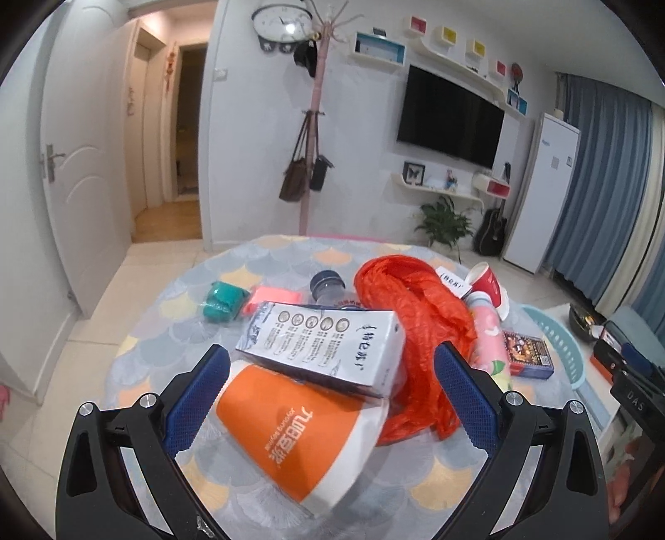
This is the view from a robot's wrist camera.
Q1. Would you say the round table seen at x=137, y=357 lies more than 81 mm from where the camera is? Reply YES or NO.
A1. YES

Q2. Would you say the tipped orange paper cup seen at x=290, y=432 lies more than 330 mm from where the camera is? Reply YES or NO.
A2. NO

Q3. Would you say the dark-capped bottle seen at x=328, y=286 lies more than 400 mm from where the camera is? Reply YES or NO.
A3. NO

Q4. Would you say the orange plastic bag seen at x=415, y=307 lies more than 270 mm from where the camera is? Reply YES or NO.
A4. NO

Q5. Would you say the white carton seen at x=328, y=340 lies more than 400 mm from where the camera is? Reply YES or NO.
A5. NO

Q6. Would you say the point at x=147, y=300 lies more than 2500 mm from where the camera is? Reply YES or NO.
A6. NO

